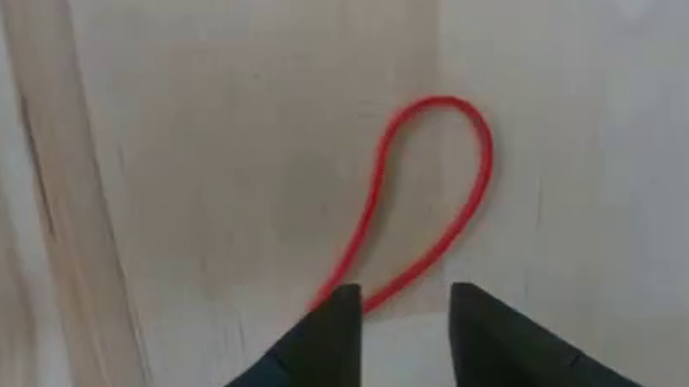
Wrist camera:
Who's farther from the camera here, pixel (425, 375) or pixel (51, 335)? Pixel (425, 375), by depth.
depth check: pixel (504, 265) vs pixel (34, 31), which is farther I think pixel (504, 265).
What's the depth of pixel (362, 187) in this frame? I'd estimate 0.129 m.
